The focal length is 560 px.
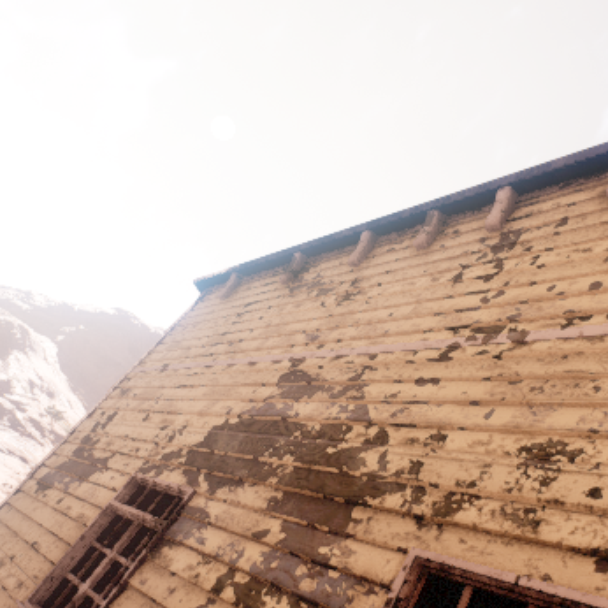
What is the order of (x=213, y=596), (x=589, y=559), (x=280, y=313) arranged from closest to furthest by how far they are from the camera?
(x=589, y=559), (x=213, y=596), (x=280, y=313)

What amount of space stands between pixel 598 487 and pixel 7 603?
5.73 meters

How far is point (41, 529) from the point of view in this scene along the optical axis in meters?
6.71

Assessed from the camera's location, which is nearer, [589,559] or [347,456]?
[589,559]

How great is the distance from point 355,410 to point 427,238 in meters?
2.38

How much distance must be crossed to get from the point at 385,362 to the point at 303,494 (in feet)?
4.28

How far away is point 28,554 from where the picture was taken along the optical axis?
20.9 feet

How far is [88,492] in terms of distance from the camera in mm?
6647

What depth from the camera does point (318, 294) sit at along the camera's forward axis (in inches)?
273

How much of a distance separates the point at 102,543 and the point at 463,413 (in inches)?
153

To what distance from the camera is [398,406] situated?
4.15 m

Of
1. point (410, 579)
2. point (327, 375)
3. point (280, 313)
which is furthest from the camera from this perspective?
point (280, 313)

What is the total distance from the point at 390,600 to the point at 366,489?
88cm

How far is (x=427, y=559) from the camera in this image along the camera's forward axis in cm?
289

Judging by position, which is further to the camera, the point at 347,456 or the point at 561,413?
the point at 347,456

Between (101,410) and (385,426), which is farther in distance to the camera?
(101,410)

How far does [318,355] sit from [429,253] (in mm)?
1597

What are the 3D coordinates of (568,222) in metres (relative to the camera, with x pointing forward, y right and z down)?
(4.61, 2.26, -0.69)

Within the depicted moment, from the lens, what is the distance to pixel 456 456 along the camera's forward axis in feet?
11.0

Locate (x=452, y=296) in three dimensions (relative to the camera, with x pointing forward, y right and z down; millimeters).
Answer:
(4871, 1329, -66)

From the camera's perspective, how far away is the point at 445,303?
4867mm

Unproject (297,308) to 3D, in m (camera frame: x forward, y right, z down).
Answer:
(7.02, -0.04, 0.06)

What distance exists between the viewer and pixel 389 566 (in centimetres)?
306
